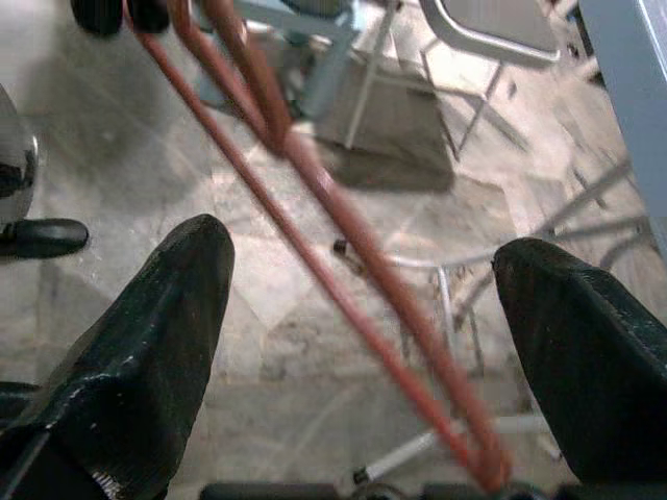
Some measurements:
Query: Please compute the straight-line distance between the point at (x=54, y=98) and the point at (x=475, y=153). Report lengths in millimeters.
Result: 1102 mm.
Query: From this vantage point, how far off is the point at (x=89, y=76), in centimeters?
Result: 87 cm.
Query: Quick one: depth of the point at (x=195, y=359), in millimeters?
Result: 77 mm.
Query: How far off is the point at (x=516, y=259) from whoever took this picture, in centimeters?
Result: 9 cm.
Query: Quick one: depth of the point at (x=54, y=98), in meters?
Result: 0.83 m.
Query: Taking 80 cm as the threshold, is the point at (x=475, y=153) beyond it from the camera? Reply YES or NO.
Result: YES.
